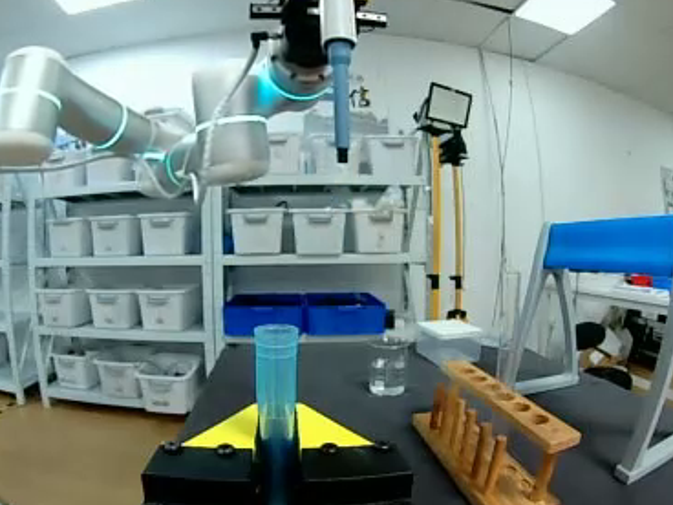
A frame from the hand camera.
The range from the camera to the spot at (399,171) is 209.2 cm.
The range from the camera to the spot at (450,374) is 43.8 cm.
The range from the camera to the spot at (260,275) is 251.2 cm.
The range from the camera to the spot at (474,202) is 270.8 cm.
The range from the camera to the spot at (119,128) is 61.9 cm.
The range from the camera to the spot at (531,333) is 279.7 cm.
